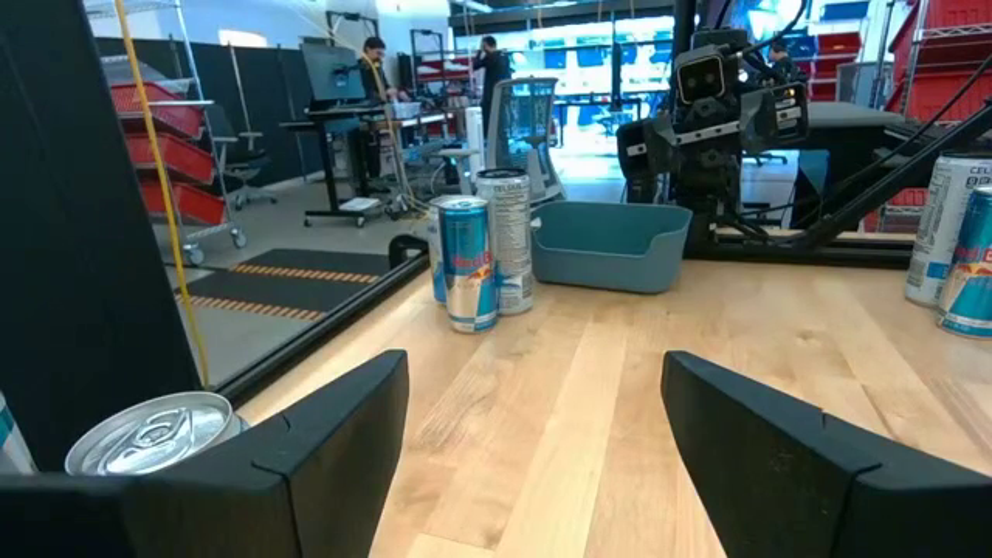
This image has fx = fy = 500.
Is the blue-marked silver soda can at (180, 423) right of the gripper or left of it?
left
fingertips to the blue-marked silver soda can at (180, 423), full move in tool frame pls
left by 0.142 m, then down by 0.068 m, then forward by 0.075 m
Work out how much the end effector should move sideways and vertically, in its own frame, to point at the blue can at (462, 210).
left by 0.051 m, then down by 0.051 m
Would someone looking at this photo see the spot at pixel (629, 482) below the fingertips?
yes
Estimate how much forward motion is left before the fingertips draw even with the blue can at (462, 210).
0.423 m
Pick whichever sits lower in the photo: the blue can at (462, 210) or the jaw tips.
the jaw tips
